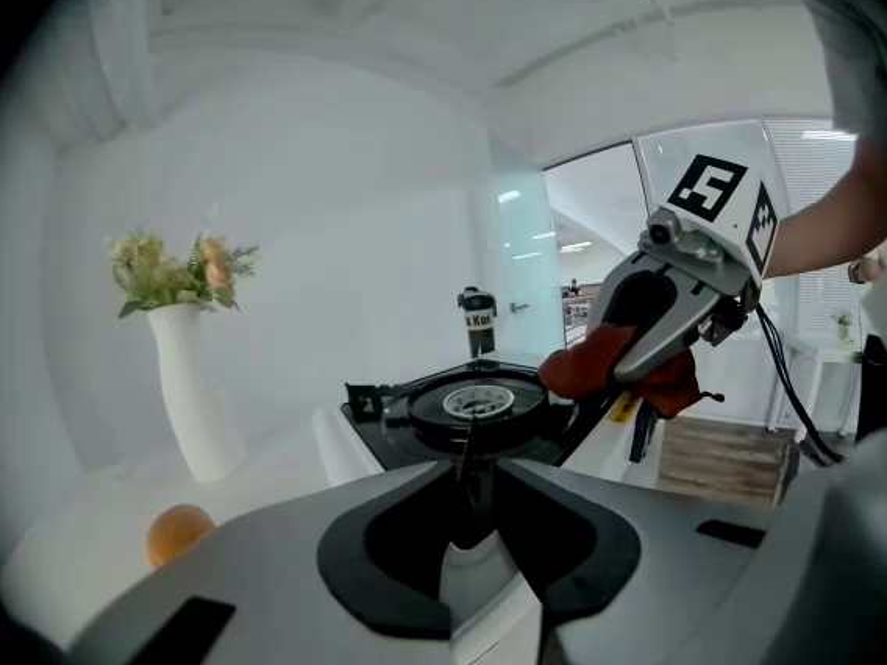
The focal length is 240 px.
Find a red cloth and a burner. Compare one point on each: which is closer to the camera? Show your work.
Red cloth: pixel (573, 372), depth: about 17.4 cm
Burner: pixel (472, 403), depth: about 21.2 cm
Comparison: 17.4 < 21.2
Closer to the camera: red cloth
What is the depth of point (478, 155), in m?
1.37
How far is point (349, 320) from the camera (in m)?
0.95
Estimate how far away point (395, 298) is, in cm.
109.7
